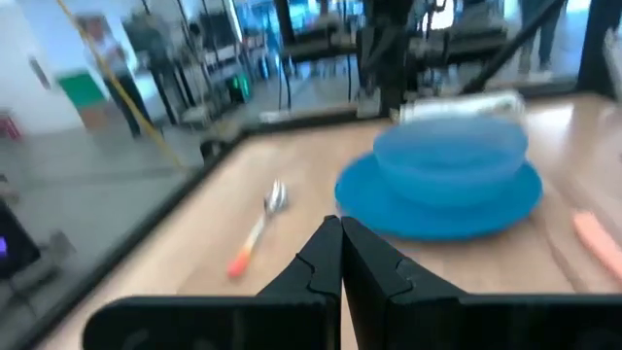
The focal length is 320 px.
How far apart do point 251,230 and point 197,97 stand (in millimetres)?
4418

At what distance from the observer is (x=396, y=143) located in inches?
17.47

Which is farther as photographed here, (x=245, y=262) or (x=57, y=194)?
(x=57, y=194)

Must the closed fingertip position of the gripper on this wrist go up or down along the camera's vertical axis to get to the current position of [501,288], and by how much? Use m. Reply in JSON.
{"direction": "down", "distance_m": 0.076}

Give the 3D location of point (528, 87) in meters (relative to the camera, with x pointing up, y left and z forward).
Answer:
(0.185, -0.439, 0.637)

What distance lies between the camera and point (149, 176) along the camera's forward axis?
303.6cm

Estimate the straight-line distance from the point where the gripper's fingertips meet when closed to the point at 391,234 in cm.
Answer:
26.3

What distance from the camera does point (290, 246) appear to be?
0.381 m

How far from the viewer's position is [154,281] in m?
0.378

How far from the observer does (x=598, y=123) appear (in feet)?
1.569

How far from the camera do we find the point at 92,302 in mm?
366

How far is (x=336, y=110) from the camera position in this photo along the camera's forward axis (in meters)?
0.781

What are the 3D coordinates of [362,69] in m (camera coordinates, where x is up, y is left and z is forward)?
(0.148, -0.067, 0.427)

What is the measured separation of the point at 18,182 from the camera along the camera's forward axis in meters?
3.744

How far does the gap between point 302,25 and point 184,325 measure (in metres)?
1.220

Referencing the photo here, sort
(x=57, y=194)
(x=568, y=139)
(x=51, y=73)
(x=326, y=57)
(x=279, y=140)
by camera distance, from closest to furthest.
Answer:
(x=568, y=139)
(x=279, y=140)
(x=326, y=57)
(x=57, y=194)
(x=51, y=73)

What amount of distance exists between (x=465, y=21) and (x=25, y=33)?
605.3 cm

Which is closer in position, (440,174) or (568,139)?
(440,174)

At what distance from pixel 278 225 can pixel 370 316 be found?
361 mm

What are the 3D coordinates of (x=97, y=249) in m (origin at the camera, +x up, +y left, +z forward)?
(-0.471, 1.430, 2.067)

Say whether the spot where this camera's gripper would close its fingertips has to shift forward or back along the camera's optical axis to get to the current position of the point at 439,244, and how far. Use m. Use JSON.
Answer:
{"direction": "forward", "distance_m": 0.221}

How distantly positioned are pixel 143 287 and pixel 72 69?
5814 millimetres

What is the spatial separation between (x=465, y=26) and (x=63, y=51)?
5660 mm

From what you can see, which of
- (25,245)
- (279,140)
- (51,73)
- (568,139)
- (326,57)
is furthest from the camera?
(51,73)

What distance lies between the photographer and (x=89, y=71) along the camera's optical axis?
187.92 inches

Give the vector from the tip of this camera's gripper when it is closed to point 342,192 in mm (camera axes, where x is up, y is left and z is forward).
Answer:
(-1, -29, 316)

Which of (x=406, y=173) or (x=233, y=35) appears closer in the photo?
(x=406, y=173)
